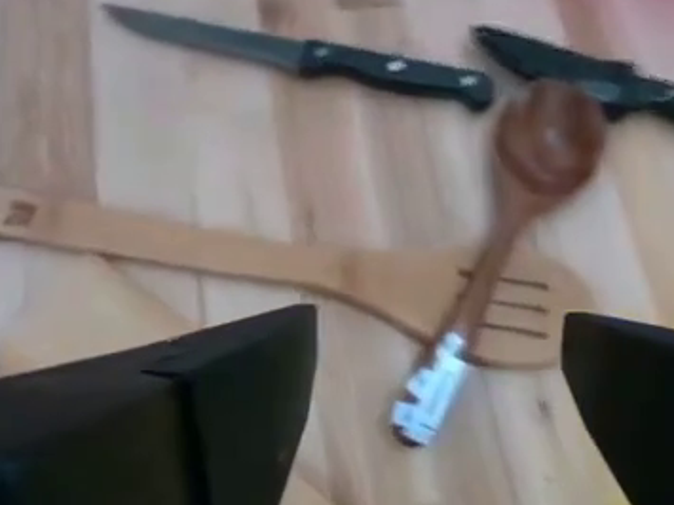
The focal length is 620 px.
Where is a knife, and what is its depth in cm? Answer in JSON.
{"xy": [308, 57], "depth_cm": 32.9}
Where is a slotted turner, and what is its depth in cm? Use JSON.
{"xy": [401, 283], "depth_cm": 29.6}
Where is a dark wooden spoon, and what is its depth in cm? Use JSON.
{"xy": [549, 139], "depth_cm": 31.5}
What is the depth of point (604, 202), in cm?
33.5
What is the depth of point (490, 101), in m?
0.337
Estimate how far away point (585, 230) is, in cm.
32.7
